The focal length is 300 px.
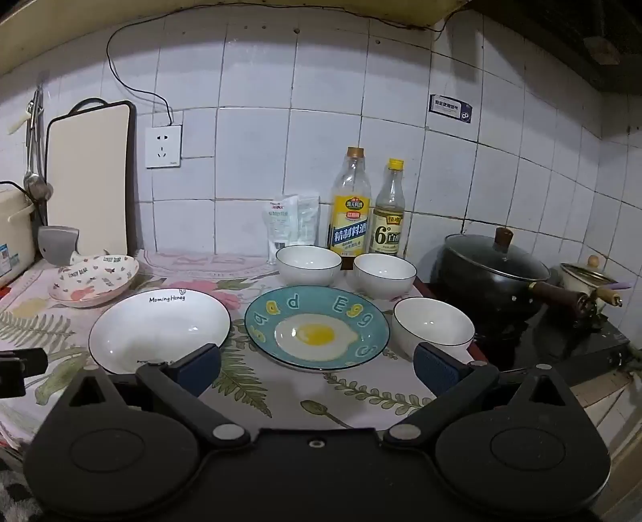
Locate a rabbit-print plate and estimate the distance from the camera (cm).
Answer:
[94, 281], 47.7 cm

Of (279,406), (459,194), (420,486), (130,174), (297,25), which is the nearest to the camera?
(420,486)

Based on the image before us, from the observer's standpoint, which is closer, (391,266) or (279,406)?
(279,406)

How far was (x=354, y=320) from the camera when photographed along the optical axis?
454 mm

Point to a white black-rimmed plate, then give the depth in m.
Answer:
(159, 329), 0.383 m

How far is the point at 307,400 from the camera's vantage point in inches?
12.46

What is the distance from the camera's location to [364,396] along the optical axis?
32.9cm

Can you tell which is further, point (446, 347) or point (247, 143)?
point (247, 143)

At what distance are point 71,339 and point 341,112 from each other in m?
0.647

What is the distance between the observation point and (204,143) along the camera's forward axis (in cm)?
55.4

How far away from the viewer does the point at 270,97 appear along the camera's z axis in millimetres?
529

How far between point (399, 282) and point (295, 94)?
1.396 feet

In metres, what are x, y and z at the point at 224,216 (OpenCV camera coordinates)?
(-0.201, -0.133, 0.629)

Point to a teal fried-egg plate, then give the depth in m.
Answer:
[317,327], 0.434 m

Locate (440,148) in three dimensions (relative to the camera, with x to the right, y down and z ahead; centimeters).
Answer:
(28.9, -29.8, 61.0)

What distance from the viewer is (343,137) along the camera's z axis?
1.913ft

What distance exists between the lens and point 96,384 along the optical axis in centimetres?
6.6

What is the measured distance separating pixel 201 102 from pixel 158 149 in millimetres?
136

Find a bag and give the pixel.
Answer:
(291, 221)

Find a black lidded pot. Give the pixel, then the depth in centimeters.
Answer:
[494,273], 45.5 centimeters

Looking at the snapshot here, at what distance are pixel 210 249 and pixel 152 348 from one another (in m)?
0.345

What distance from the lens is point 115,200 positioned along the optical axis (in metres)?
0.534
